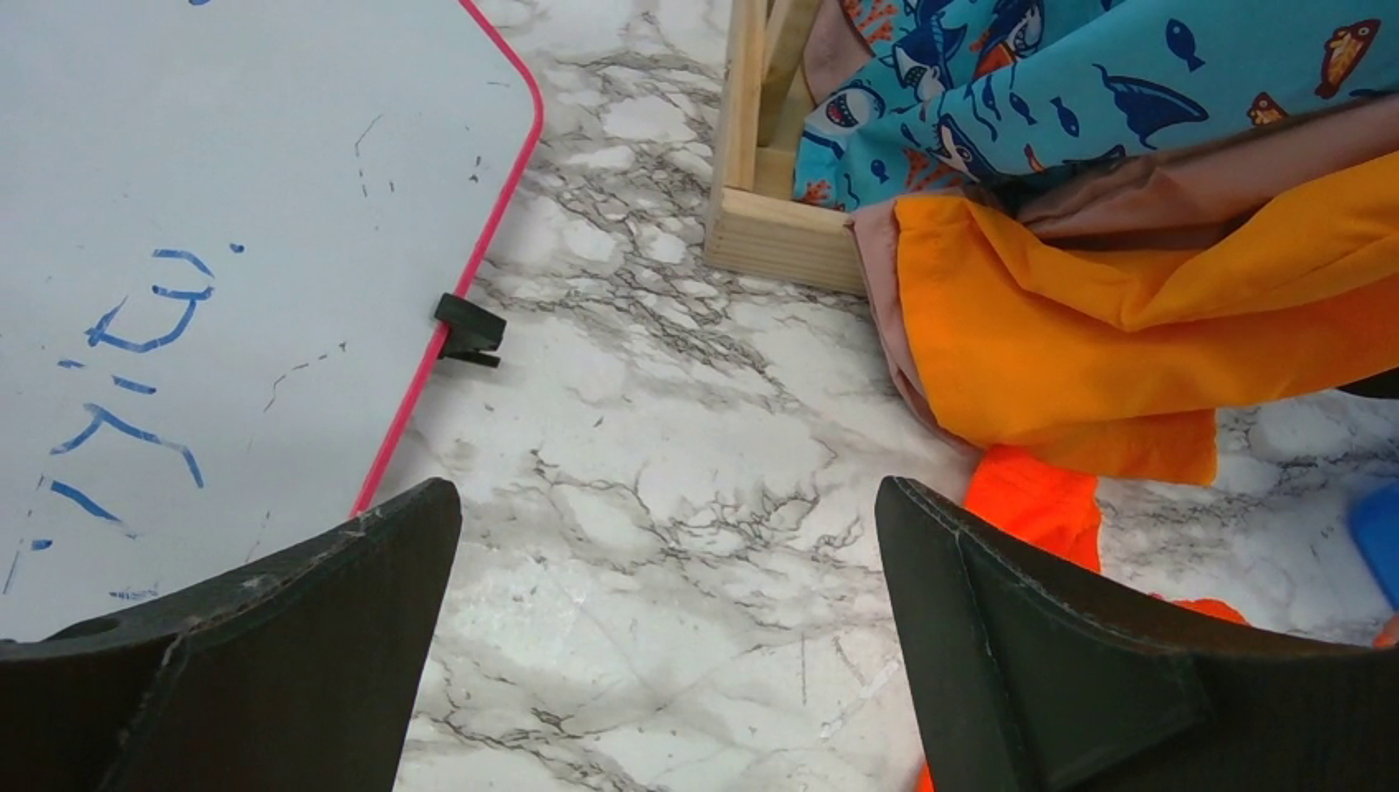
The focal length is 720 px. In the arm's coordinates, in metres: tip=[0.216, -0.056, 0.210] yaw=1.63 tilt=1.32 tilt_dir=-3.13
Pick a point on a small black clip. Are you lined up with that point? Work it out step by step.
Small black clip: at (474, 325)
Spot straight below the gripper: (602, 629)
Gap right in the image ≈ -0.069 m
Gap up in the image ≈ 0.125 m
Image right, in the arm's axes = (cos(yaw), sin(yaw)) = (cos(1.63), sin(1.63)) = (-0.059, 0.998)
Image up, in the arm's axes = (-sin(yaw), cos(yaw)) = (-0.998, -0.059)
Move = gap right × image right + gap up × image up = -0.069 × (-0.059, 0.998) + 0.125 × (-0.998, -0.059) = (-0.121, -0.076) m
Goal = tip + move = (0.216, -0.056) + (-0.121, -0.076) = (0.095, -0.132) m
Distance to move = √((-0.121)² + (-0.076)²) = 0.143 m
Lined up (within 0.02 m)? 0.143 ≥ 0.02, so no
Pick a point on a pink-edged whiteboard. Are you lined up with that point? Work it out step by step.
Pink-edged whiteboard: at (264, 149)
Spot straight below the gripper: (602, 629)
Gap right in the image ≈ -0.144 m
Gap up in the image ≈ 0.157 m
Image right, in the arm's axes = (cos(yaw), sin(yaw)) = (cos(1.63), sin(1.63)) = (-0.059, 0.998)
Image up, in the arm's axes = (-sin(yaw), cos(yaw)) = (-0.998, -0.059)
Move = gap right × image right + gap up × image up = -0.144 × (-0.059, 0.998) + 0.157 × (-0.998, -0.059) = (-0.148, -0.153) m
Goal = tip + move = (0.216, -0.056) + (-0.148, -0.153) = (0.068, -0.209) m
Distance to move = √((-0.148)² + (-0.153)²) = 0.213 m
Lined up (within 0.02 m)? 0.213 ≥ 0.02, so no
